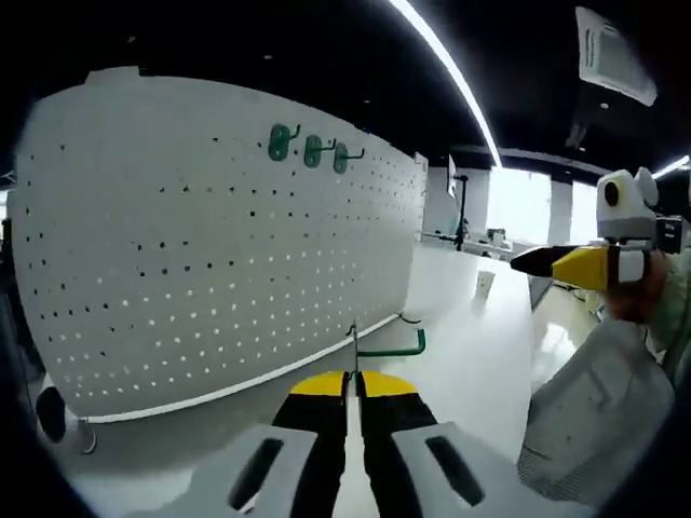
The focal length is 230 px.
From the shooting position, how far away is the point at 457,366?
353 millimetres

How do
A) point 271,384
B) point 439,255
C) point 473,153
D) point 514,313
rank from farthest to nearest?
point 473,153 → point 439,255 → point 514,313 → point 271,384

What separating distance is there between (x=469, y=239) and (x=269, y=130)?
4185 mm

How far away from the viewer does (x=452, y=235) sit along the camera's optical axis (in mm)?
2151

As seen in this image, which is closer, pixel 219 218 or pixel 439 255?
pixel 219 218

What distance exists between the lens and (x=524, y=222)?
414.2 cm

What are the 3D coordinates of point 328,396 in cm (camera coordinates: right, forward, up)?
(-0.8, 7.8, -5.2)

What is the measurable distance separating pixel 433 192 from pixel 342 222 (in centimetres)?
540.1

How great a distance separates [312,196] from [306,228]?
42mm

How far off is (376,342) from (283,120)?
40.5 cm

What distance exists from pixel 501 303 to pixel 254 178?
2.694ft

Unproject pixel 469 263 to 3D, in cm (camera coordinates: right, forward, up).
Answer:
(77.9, 134.7, -0.3)

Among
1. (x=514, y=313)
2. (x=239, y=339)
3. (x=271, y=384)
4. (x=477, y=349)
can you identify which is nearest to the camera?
(x=239, y=339)

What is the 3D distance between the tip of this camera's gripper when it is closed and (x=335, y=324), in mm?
263

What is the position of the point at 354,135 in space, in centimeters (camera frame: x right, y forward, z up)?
(0.8, 31.2, 19.6)

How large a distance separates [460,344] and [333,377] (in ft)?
1.41

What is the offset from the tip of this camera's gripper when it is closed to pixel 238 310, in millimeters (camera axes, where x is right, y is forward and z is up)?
(-128, 118, -4)

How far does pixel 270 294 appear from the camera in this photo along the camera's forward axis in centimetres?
27.3

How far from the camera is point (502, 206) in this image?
4.45 m

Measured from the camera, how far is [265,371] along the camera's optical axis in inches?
11.31

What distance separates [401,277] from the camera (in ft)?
1.71

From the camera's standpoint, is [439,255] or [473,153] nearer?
[439,255]

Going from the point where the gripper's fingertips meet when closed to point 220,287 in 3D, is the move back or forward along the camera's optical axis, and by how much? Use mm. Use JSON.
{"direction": "forward", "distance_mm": 96}

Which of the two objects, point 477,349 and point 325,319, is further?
point 477,349

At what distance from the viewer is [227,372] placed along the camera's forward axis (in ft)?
0.79

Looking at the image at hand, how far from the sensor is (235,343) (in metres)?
0.25

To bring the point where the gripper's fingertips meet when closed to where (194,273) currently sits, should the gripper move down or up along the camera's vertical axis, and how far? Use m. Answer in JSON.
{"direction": "up", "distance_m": 0.040}
